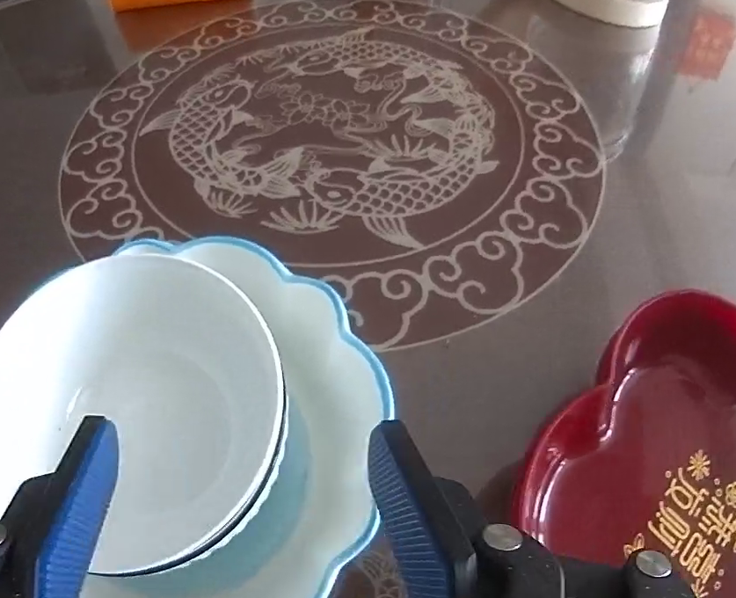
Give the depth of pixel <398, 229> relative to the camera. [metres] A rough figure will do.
0.29
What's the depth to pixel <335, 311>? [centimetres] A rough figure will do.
20
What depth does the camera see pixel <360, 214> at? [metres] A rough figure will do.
0.29
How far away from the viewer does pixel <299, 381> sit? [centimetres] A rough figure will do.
22
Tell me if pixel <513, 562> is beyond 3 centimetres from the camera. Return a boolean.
True
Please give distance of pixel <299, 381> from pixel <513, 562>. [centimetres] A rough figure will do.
15
